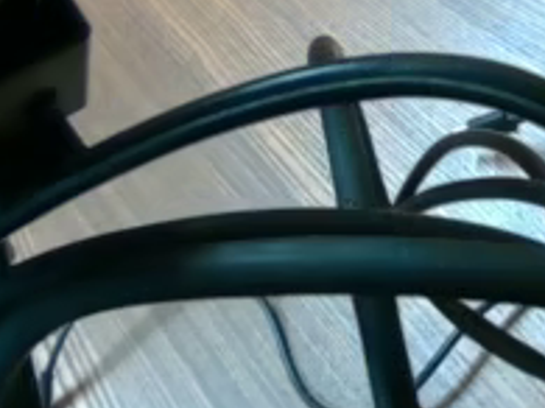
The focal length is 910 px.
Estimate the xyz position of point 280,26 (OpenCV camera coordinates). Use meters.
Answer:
(0.005, -0.084, 0.436)

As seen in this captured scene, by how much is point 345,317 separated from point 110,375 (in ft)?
0.393

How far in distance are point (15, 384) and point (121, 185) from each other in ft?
1.141

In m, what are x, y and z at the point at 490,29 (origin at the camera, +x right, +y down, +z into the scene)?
(0.088, -0.070, 0.367)

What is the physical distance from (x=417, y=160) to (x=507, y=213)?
46 mm

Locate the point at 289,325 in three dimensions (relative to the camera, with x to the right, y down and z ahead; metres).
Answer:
(0.007, 0.049, 0.361)

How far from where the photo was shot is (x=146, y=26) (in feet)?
1.632

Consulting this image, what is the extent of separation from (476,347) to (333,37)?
0.542 feet

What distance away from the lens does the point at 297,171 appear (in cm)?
39.1

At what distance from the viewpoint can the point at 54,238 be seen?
1.526ft

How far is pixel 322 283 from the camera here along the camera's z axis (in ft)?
0.229

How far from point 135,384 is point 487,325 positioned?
0.532ft

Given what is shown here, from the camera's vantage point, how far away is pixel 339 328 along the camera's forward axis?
0.347 meters

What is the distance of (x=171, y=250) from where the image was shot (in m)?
0.075

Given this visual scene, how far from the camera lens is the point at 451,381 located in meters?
0.312

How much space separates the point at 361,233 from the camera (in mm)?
70

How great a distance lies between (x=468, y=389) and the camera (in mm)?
307

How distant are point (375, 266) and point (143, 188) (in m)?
0.380
